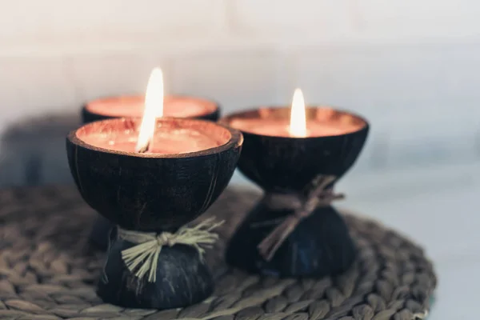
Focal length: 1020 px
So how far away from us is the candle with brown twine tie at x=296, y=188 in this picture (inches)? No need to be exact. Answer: 30 inches
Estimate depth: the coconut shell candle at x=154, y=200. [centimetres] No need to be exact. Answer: 66 centimetres
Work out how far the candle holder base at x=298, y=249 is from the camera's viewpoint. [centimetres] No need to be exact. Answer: 76 centimetres
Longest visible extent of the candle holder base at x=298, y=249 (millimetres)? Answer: 94 millimetres
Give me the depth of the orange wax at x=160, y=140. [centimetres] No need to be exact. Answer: 74 centimetres
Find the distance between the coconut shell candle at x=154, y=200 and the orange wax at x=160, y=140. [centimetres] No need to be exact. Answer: 9 centimetres
